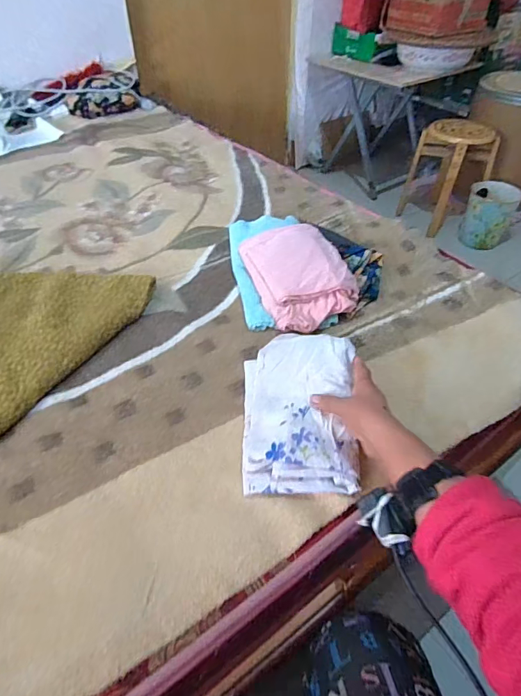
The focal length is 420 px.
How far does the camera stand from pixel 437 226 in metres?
1.833

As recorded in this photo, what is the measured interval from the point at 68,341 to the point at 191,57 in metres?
1.743

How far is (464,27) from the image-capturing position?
1.693 metres

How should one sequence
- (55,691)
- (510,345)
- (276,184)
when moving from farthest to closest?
(276,184) > (510,345) > (55,691)

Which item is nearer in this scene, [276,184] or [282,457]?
[282,457]

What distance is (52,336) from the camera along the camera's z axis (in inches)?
27.14

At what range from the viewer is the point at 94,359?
69.0 centimetres

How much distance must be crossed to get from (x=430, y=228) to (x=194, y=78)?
49.61 inches

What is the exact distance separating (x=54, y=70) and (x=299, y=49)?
1170mm

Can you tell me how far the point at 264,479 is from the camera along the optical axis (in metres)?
0.525

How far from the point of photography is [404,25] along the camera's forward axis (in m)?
1.754

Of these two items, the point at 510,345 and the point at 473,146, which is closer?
the point at 510,345

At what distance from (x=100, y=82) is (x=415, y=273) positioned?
4.396 ft

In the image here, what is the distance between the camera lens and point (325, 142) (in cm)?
234.1

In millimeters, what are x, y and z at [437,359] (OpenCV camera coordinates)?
(289, 18, 693)

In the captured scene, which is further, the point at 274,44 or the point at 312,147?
the point at 312,147

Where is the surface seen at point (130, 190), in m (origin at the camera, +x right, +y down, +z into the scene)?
(-0.336, -0.409, 1.099)

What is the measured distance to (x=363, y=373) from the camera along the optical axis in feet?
1.912

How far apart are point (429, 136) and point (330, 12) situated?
0.806 m

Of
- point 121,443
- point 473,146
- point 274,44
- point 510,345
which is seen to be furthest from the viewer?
point 274,44

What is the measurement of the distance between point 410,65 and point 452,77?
352 mm

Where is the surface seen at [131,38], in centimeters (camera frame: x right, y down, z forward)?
(-48.8, -116.9, 160.4)

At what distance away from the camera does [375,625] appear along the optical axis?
0.473m
